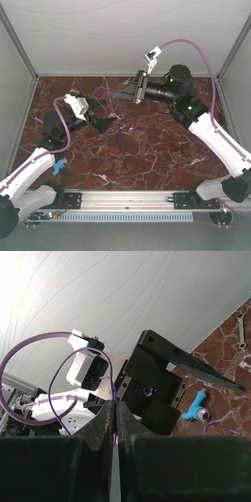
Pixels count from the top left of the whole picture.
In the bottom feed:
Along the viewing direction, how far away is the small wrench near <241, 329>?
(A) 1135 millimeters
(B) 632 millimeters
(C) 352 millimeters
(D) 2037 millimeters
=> B
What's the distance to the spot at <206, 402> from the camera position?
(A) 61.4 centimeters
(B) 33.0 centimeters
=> A
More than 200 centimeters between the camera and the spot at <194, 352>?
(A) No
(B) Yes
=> A
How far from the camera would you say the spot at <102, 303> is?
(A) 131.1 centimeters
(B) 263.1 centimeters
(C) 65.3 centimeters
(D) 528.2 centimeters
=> C
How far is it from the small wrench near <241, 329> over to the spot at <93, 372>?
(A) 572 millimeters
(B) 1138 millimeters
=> A
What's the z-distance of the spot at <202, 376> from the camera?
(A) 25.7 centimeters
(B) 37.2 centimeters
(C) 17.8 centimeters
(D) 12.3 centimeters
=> A
